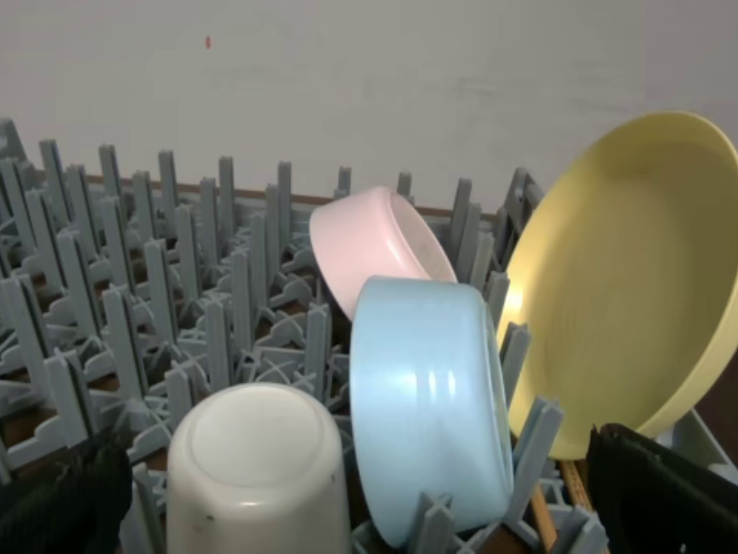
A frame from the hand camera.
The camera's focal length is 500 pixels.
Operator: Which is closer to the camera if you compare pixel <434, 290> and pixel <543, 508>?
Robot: Pixel <434, 290>
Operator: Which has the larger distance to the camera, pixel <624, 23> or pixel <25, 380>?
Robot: Pixel <624, 23>
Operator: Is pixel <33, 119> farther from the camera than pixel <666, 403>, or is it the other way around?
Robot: Pixel <33, 119>
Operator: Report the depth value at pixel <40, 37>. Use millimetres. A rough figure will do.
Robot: Approx. 541 millimeters
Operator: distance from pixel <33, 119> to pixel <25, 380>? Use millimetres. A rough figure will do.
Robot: Approx. 414 millimeters
